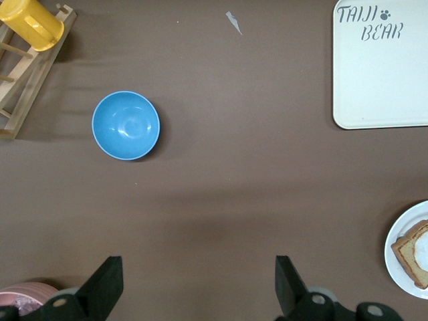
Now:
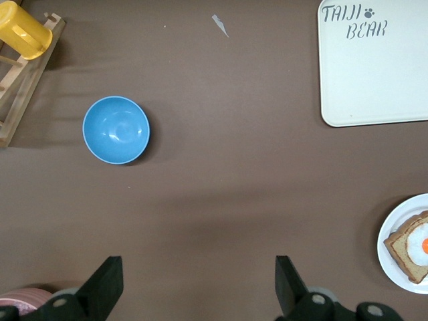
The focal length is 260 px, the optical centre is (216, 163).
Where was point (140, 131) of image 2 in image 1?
[149, 127]
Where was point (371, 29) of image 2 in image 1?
[386, 31]
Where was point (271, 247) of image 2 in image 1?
[276, 247]
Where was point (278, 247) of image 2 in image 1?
[283, 248]
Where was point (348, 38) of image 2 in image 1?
[363, 40]
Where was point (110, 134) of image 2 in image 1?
[119, 130]
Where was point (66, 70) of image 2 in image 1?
[76, 63]
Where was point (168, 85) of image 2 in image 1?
[179, 82]
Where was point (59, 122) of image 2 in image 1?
[67, 115]
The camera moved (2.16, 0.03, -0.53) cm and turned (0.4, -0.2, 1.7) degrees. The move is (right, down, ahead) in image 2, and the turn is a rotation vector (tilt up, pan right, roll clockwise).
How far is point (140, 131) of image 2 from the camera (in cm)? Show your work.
In image 1: (149, 127)
Lens distortion: small
Corrected for the turn = (149, 127) rotated by (-0.4, 0.2, -1.7) degrees = (149, 131)
Disparity in x = 149 - 140 = 9 px, too small to triangulate
Estimated depth ~ 54.7 cm
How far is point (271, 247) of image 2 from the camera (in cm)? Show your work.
In image 1: (276, 247)
Lens distortion: small
Corrected for the turn = (276, 247) rotated by (-0.4, 0.2, -1.7) degrees = (280, 247)
Disparity in x = 280 - 271 = 9 px, too small to triangulate
Estimated depth ~ 58.0 cm
